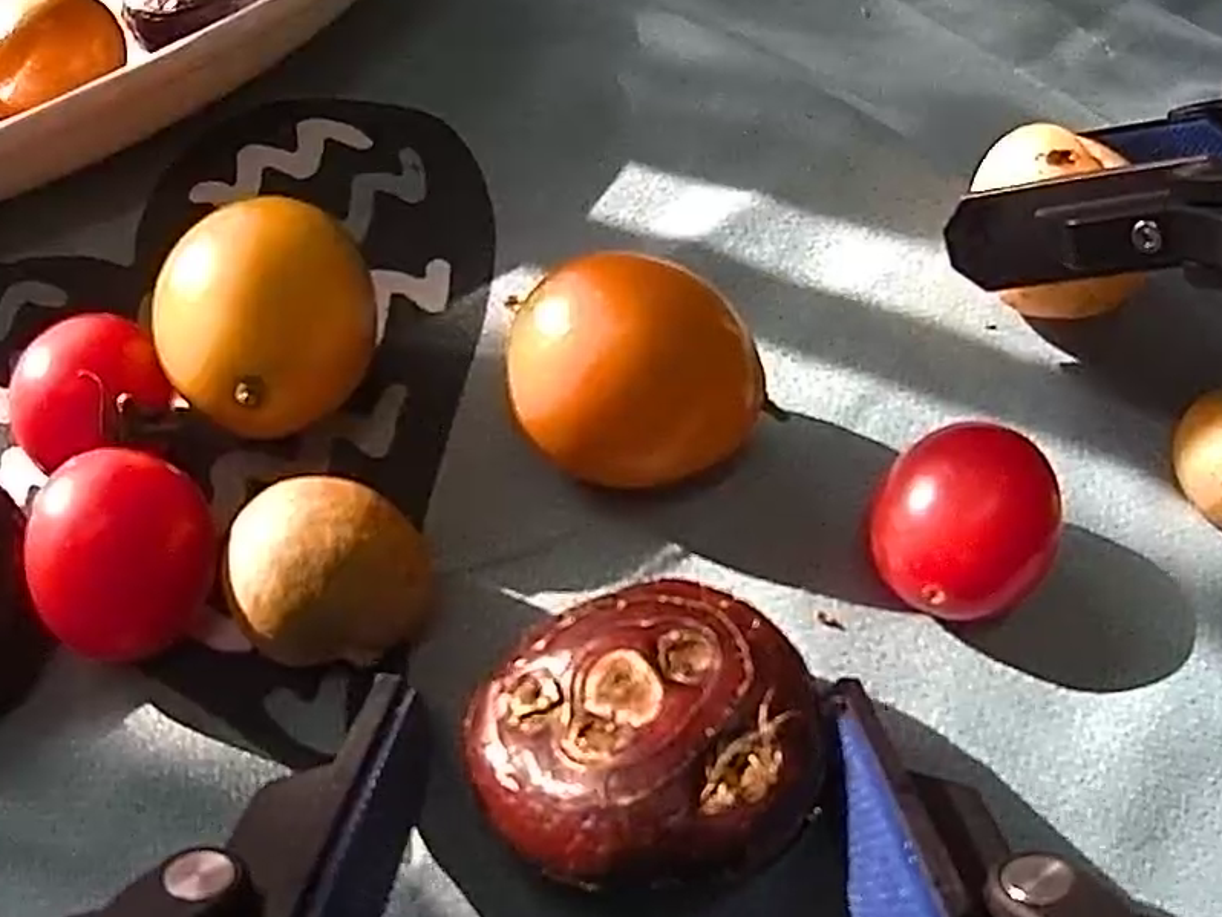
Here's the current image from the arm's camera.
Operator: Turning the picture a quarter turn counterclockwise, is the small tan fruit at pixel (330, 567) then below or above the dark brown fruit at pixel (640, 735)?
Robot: below
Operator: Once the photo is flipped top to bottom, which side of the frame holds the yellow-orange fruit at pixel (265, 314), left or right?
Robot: left
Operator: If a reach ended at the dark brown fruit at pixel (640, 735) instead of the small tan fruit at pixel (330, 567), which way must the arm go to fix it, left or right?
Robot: left
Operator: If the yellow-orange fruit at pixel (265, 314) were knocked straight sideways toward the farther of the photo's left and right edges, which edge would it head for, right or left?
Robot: right
